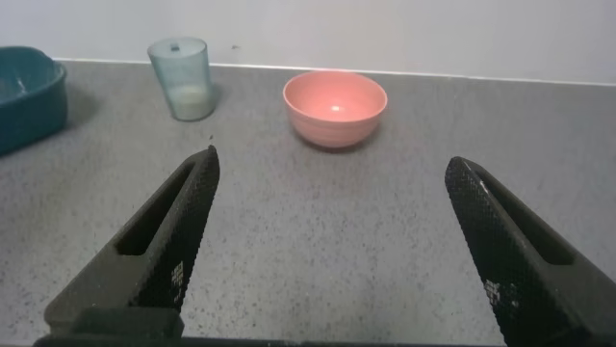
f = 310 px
If a grasp were aimed at the exact centre of this view, on which side of the gripper would the cup be, left or right?
left
Were the photo reflected across its vertical midline, where would the cup end up, right or left?
right
